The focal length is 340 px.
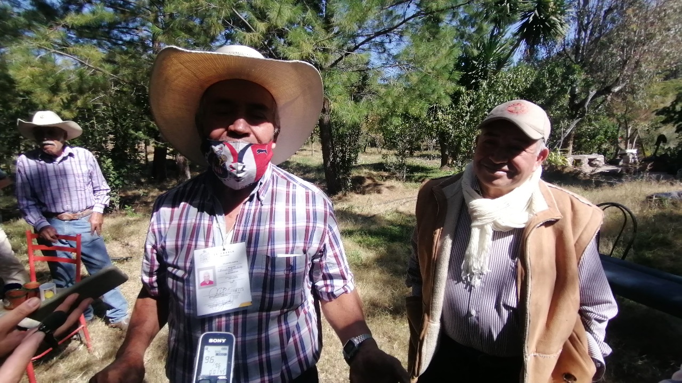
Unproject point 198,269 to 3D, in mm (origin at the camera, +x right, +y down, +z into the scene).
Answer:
(-492, 269, 1185)

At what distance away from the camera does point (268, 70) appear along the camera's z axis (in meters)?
1.28

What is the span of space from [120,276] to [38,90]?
5243mm

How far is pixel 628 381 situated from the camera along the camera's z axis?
8.22 ft

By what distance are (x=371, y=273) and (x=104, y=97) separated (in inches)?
225

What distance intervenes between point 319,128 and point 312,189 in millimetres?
7562

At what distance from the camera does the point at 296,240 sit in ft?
4.21

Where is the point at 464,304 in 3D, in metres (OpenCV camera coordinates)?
(0.57, 0.52, 1.59)

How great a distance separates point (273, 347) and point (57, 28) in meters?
6.64

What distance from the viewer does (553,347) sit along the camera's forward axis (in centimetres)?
145

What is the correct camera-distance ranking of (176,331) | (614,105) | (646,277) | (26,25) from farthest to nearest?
1. (614,105)
2. (26,25)
3. (646,277)
4. (176,331)

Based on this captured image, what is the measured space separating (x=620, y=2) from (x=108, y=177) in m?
20.9

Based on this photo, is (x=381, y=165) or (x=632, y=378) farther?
(x=381, y=165)

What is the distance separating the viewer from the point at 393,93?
246 inches

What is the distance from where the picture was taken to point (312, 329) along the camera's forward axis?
136cm

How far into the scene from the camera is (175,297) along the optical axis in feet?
4.04

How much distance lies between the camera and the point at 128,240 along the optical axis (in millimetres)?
5762

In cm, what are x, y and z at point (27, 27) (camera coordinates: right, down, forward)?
(-455, -238, 498)

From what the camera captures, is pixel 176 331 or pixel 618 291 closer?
pixel 176 331

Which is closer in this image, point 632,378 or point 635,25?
point 632,378

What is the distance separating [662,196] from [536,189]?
6989mm

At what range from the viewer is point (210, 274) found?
46.6 inches

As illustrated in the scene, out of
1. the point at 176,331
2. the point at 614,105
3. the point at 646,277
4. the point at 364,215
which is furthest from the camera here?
the point at 614,105
